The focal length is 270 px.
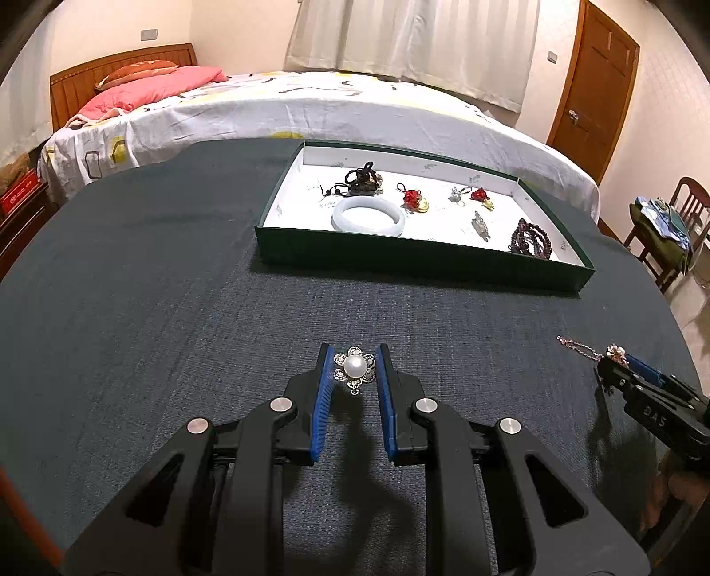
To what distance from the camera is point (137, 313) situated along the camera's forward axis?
155 millimetres

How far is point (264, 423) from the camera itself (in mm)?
66

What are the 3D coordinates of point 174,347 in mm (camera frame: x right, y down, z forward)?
(-116, 39, 145)

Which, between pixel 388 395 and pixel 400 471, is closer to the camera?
pixel 388 395

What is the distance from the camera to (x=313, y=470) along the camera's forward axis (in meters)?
0.111

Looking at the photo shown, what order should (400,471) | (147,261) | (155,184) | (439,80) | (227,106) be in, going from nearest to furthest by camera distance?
(400,471) → (147,261) → (155,184) → (227,106) → (439,80)

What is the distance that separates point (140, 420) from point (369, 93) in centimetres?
81.6

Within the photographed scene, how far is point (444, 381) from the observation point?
15.4 cm

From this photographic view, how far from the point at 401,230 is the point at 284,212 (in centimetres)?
11.4

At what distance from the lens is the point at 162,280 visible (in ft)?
0.590

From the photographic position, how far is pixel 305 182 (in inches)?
11.93

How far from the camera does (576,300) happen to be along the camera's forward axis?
221 millimetres

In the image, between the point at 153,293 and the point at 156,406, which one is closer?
the point at 156,406

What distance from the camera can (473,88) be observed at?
1.353 meters

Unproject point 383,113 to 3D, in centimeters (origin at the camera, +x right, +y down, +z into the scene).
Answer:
(5.7, -35.8, 48.3)

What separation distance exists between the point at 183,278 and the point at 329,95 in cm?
54.2

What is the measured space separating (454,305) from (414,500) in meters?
0.140

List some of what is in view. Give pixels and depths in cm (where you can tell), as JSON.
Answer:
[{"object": "necklace", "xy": [616, 351]}, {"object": "white bangle", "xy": [368, 216]}, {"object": "pearl", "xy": [354, 369], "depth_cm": 11.8}, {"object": "green jewelry tray", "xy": [422, 259], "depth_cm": 19.9}, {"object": "round table", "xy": [133, 288], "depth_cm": 16.9}, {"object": "bed", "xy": [311, 111], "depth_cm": 48.8}]
